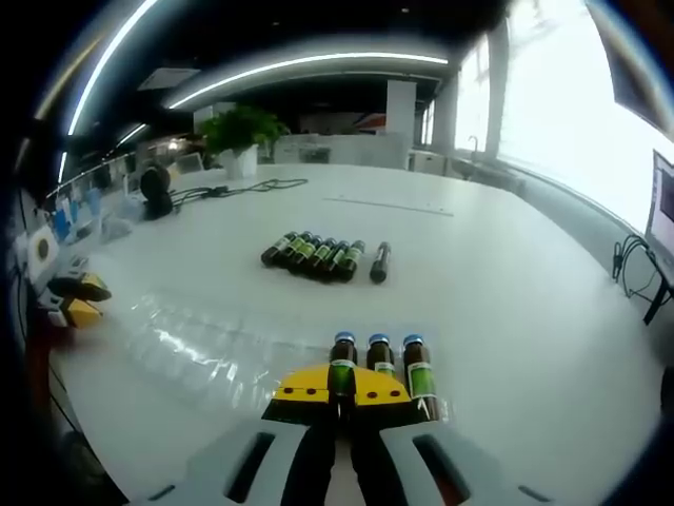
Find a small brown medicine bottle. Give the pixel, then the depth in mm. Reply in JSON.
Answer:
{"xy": [343, 364], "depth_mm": 110}

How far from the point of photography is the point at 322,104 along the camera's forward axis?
4158 mm

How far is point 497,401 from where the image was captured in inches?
4.28

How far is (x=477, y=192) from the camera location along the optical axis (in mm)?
669

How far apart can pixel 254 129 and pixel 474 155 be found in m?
2.45

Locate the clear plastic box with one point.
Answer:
(190,339)

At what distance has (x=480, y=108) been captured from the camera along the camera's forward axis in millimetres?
1906

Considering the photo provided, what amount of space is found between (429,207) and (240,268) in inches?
15.92

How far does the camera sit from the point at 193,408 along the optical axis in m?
0.10

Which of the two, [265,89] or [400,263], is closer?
[400,263]

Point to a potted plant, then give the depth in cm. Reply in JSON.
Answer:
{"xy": [240, 135], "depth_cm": 66.4}

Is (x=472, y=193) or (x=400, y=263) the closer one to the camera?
(x=400, y=263)

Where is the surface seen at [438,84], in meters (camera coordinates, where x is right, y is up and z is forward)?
(1.976, 3.752, 3.425)

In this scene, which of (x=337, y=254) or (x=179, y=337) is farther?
(x=337, y=254)

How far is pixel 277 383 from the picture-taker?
13.0cm

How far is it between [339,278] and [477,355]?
157 millimetres

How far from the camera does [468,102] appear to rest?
226.7cm

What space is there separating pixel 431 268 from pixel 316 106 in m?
5.29

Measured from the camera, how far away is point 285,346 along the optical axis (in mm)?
159

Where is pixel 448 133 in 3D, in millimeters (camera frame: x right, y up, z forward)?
(1912, 2367, 3430)
